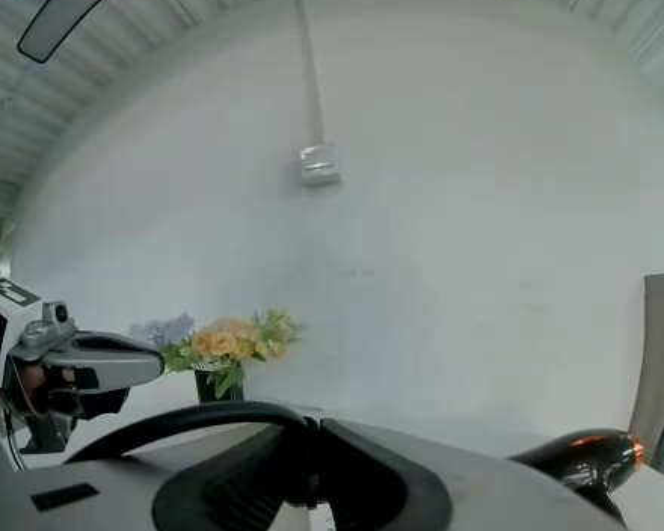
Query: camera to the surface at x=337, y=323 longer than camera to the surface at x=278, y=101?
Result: No.
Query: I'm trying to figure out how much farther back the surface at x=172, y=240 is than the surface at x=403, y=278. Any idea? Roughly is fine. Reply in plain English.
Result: Around 4 inches deeper.
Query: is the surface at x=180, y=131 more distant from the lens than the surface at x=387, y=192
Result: Yes.
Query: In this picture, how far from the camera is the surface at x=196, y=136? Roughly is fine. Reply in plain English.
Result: Its depth is about 25 inches.
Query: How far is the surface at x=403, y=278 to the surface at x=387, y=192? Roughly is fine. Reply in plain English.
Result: Around 8 inches, point to point.
